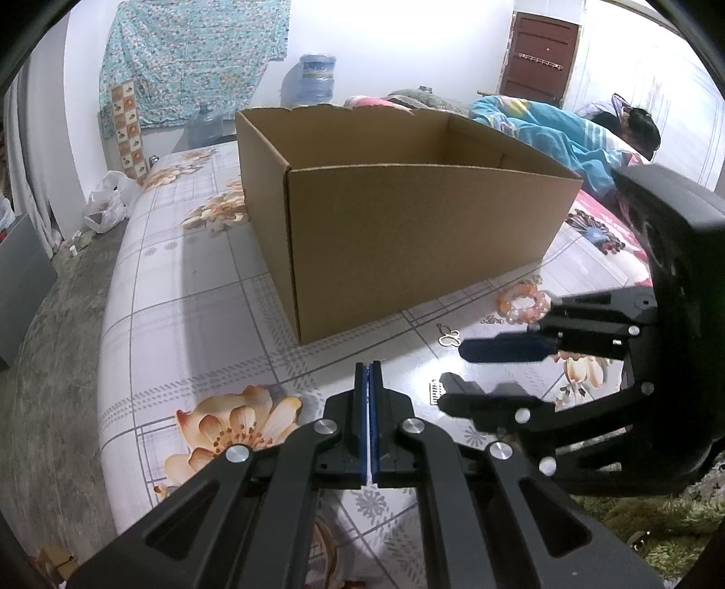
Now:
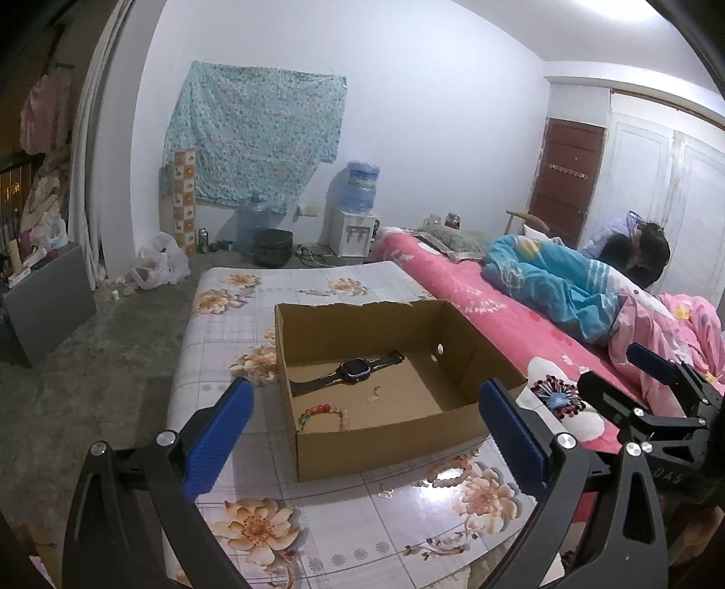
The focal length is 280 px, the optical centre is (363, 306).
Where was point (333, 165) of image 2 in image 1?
[284, 63]
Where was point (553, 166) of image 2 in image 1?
[523, 55]
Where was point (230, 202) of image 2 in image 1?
[177, 121]
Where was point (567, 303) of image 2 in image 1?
[569, 155]
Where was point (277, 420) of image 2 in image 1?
[252, 262]
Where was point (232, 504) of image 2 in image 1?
[189, 415]
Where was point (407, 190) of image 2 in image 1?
[367, 78]
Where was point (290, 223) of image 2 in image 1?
hidden
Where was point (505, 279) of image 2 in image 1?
[496, 131]
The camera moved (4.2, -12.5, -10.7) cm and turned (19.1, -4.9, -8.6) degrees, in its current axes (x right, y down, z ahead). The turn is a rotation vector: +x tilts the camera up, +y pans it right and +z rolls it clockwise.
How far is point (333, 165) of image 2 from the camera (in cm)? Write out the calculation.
Match in image 1: (284, 63)
Lens distortion: too large to triangulate
Depth by eye ≈ 192.3 cm
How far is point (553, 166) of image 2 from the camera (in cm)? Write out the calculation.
Match in image 1: (523, 55)
Lens distortion: too large to triangulate
Depth by eye ≈ 220.9 cm
